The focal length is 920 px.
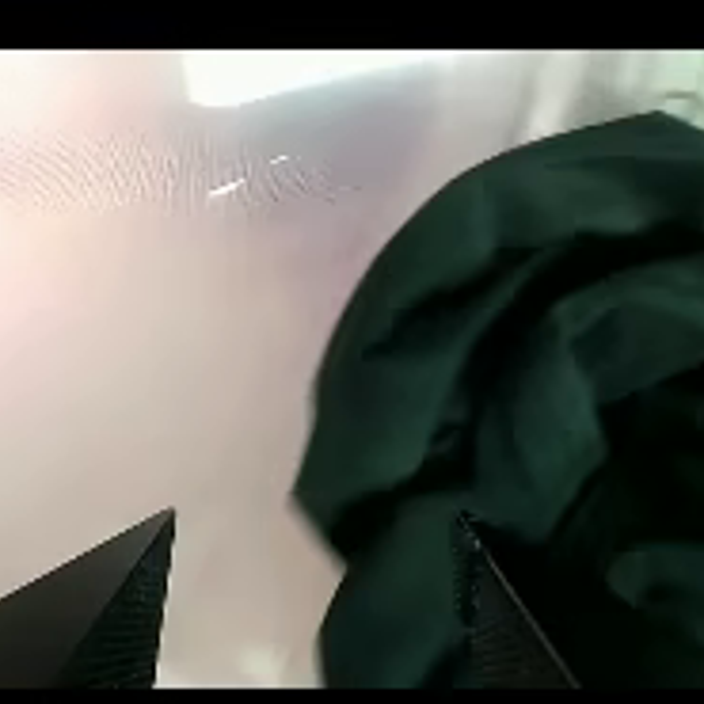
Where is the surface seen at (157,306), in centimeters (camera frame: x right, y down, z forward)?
(-4.5, -1.1, 20.9)

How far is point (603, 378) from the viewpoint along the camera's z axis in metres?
0.261

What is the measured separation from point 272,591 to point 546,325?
0.111 m

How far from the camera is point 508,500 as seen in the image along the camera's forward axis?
0.259 m

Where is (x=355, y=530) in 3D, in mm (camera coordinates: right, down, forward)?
(1, 52, 263)

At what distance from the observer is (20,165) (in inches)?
6.93

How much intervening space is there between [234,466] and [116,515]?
0.036 meters

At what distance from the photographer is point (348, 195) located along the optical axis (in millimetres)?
244

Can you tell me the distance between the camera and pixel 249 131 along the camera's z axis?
0.702 ft

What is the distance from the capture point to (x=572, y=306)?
0.810 ft

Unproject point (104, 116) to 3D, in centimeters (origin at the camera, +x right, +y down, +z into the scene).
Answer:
(-5.1, -4.8, 18.6)

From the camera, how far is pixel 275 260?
232 mm

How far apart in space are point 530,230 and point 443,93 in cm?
4.5

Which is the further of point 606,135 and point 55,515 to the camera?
point 606,135

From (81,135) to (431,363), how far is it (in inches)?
4.24

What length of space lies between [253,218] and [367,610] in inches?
4.51

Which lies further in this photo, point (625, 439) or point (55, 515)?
point (625, 439)

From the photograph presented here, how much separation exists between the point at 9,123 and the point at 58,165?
13mm

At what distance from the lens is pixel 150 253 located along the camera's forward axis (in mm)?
204

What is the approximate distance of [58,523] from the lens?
0.206 metres
